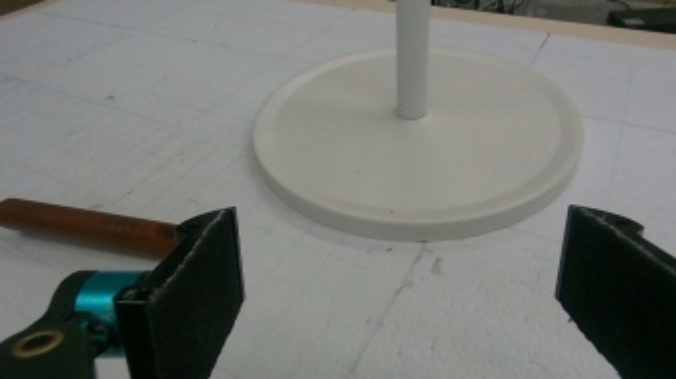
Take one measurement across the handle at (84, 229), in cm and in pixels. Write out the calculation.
Physical size ≈ 1.7 cm
Edges: (82, 243), (87, 209)
Apparent size = √((87 − 82)² + (243 − 209)²) = 34 px
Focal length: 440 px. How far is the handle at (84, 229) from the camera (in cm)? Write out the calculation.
Distance from the camera = focal length × physical size / apparent size = 440 × 1.7 / 34 = 22.0 cm
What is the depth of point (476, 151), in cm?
25.0
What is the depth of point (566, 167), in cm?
23.3
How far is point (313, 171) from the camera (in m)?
0.25
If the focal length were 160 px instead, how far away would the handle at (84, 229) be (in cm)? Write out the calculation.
Distance from the camera = focal length × physical size / apparent size = 160 × 1.7 / 34 = 8.0 cm
